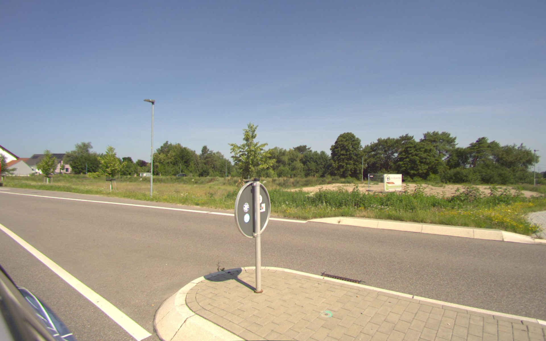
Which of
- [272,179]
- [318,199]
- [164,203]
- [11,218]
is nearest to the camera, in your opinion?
[11,218]

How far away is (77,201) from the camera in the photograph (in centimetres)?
1433

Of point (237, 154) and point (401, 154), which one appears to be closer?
point (237, 154)

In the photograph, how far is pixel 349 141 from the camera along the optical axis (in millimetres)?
75531

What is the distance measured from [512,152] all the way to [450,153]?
14.2 m

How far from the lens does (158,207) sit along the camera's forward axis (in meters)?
11.8

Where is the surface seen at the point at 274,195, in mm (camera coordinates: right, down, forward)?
(460, 1991, 22105)

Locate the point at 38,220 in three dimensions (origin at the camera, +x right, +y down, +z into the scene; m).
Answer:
(-7.16, 1.54, 8.84)

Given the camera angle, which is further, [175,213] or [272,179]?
[272,179]

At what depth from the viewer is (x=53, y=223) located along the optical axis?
333 inches

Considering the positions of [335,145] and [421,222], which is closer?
[421,222]

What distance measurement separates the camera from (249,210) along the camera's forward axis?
10473 mm

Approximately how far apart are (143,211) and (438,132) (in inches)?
3256

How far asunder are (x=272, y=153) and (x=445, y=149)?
74.6 meters

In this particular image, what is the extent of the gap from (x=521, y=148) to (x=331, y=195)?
64.0 metres

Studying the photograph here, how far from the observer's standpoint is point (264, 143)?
13.6 m

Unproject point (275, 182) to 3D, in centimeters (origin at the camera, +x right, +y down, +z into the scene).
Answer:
(160, 272, 6326)

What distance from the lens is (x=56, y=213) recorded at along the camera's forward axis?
33.9ft

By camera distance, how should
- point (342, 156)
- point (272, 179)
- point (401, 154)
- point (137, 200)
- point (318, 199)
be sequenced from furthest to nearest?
point (342, 156) → point (401, 154) → point (272, 179) → point (318, 199) → point (137, 200)

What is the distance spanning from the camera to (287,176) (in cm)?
7811

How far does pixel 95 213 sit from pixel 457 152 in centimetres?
8058

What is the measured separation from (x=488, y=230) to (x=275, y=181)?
5738 centimetres

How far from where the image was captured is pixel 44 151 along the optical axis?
29988 millimetres
